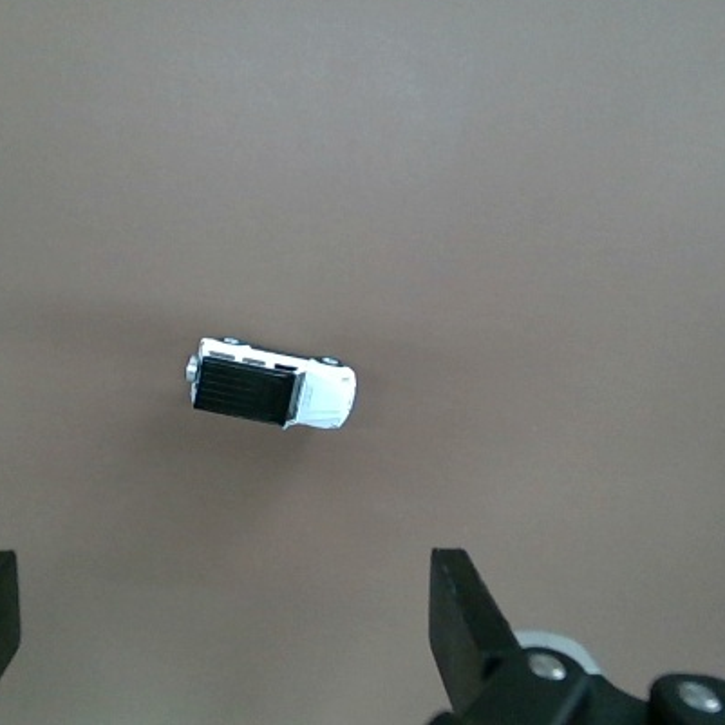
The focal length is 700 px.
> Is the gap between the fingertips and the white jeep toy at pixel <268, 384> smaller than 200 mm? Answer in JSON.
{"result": false}
